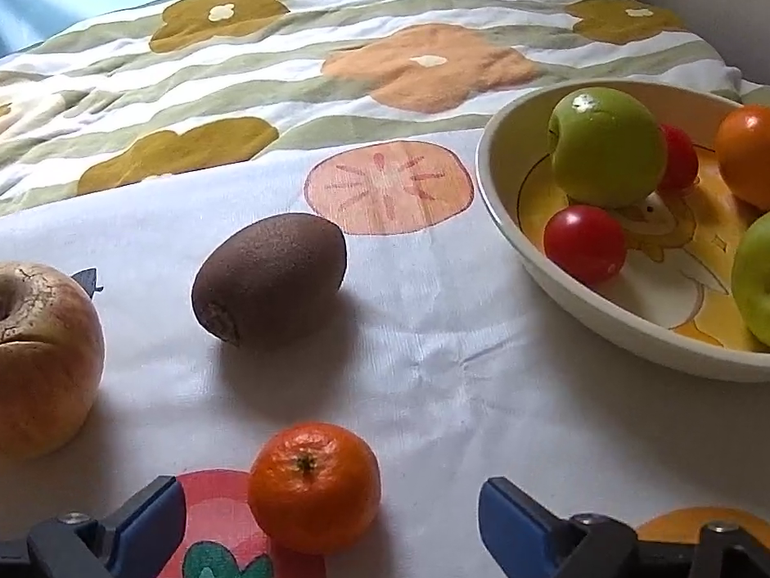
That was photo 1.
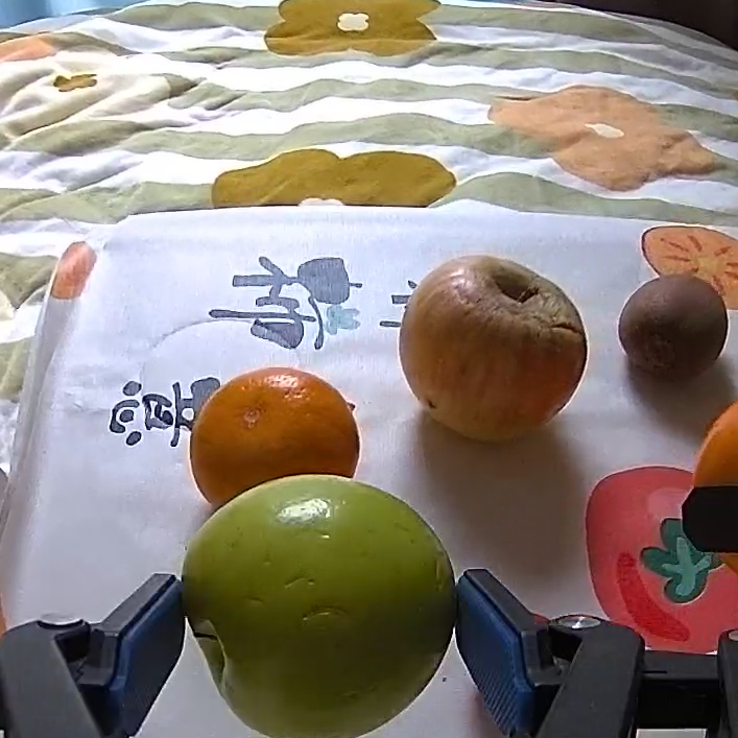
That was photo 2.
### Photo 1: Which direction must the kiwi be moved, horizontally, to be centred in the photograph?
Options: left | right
right

